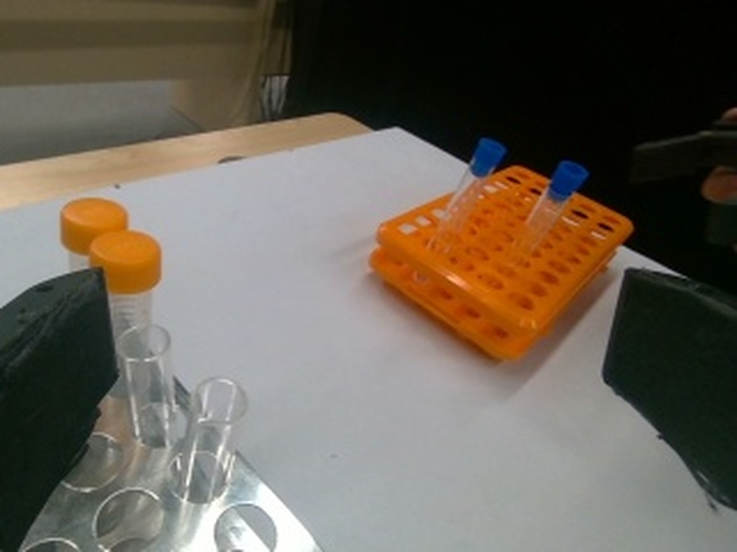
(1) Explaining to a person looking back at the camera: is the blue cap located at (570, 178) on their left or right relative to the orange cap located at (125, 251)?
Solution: Left
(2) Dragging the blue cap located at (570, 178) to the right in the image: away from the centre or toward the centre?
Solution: Away from the centre
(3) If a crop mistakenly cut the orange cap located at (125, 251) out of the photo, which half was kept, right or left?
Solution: Right
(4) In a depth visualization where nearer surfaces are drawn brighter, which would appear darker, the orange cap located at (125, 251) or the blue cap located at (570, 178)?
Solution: The blue cap
